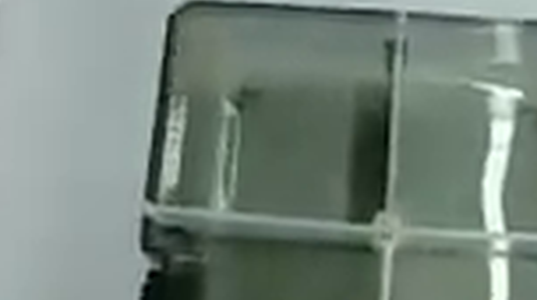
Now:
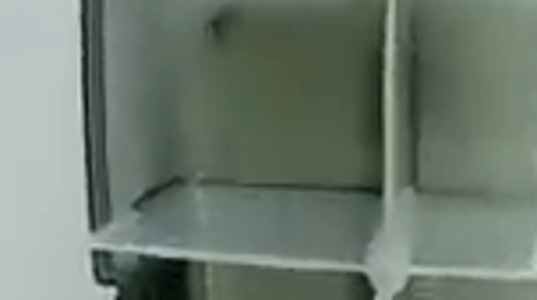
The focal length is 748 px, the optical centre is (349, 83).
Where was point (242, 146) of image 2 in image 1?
[240, 202]
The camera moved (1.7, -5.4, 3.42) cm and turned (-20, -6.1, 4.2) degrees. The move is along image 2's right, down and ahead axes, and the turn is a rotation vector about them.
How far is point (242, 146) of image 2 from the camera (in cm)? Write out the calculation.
Match in image 1: (240, 202)
Lens distortion: small
With the camera's turn undone = (240, 202) rotated by (20, 6.1, -4.2) degrees = (320, -57)
Shift in y = -57 - 146 = -203 px
Pixels from centre = -57 - 83 = -140 px
Depth = (focal length * move down - pixels from centre * move ahead) / shift = (748 * (-5.4) - (-140) * 3.42) / (-203) = (-4039.2 - (-478.8)) / (-203) = -3560.4 / (-203) = 17.5 cm
